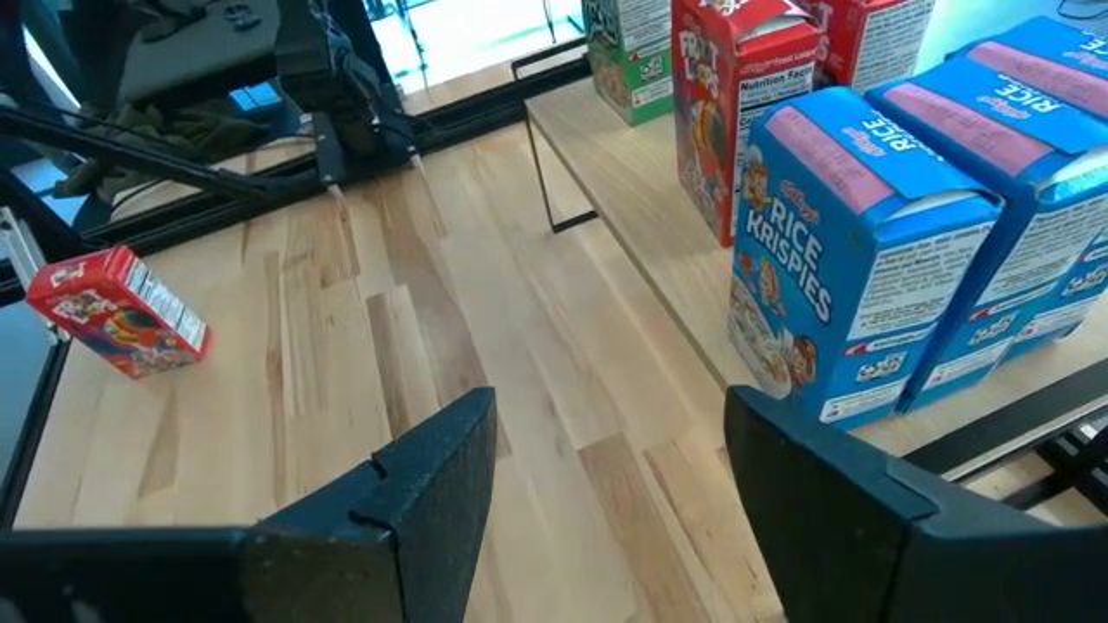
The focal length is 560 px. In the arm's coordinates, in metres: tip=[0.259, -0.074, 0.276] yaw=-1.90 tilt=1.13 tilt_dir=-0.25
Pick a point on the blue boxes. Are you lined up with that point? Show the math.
Blue boxes: pixel (866, 260)
Where the gripper would land if lowered straight down: below the image
Error right in the image ≈ 0.072 m
Error up in the image ≈ 0.058 m
Image right, in the arm's axes = (cos(yaw), sin(yaw)) = (cos(-1.90), sin(-1.90)) = (-0.323, -0.946)
Image up, in the arm's axes = (-sin(yaw), cos(yaw)) = (0.946, -0.323)
Move = error right × image right + error up × image up = 0.072 × (-0.323, -0.946) + 0.058 × (0.946, -0.323) = (0.032, -0.087) m
Goal = tip + move = (0.259, -0.074) + (0.032, -0.087) = (0.291, -0.161) m
Length of the move = √(0.032² + (-0.087)²) = 0.093 m
Lined up (within 0.02 m)? 0.093 ≥ 0.02, so no
